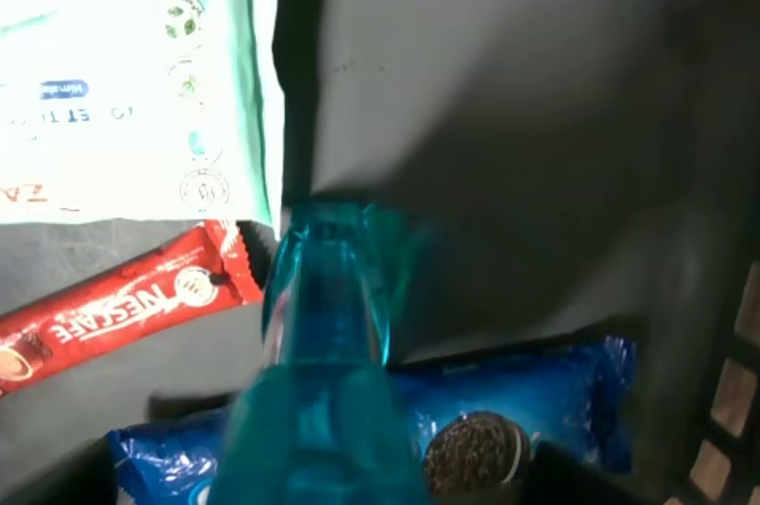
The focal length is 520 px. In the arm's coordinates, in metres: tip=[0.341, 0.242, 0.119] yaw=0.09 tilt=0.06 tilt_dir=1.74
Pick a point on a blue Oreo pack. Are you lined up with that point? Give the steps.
Blue Oreo pack: pixel (495, 405)
Going straight down, the gripper lands at: (316, 274)
Gap right in the image ~ 0.064 m
Gap up in the image ~ -0.042 m
Image right, in the arm's axes = (cos(yaw), sin(yaw)) = (cos(0.09), sin(0.09)) = (0.996, 0.090)
Image up, in the arm's axes = (-sin(yaw), cos(yaw)) = (-0.090, 0.996)
Move = gap right * image right + gap up * image up = 0.064 * (0.996, 0.090) + (-0.042) * (-0.090, 0.996) = (0.068, -0.036) m
Goal = tip + move = (0.341, 0.242) + (0.068, -0.036) = (0.409, 0.206) m
Distance to move = sqrt(0.068**2 + (-0.036)**2) = 0.077 m
Lined up (within 0.02 m)? 0.077 >= 0.02, so no
